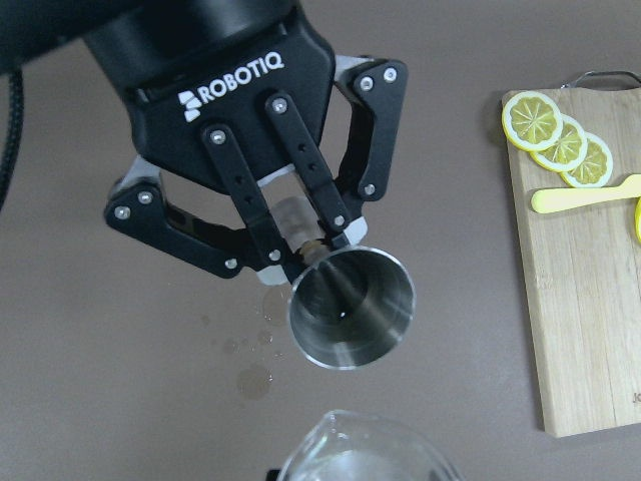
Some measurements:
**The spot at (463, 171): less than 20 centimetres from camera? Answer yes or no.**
No

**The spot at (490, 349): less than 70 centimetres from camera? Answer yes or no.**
Yes

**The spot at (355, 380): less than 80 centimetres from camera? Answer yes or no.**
Yes

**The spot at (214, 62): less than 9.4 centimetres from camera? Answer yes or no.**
No

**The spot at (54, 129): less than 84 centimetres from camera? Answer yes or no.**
Yes

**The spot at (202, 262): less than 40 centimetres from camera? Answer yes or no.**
Yes

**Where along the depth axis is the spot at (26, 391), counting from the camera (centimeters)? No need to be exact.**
38 centimetres

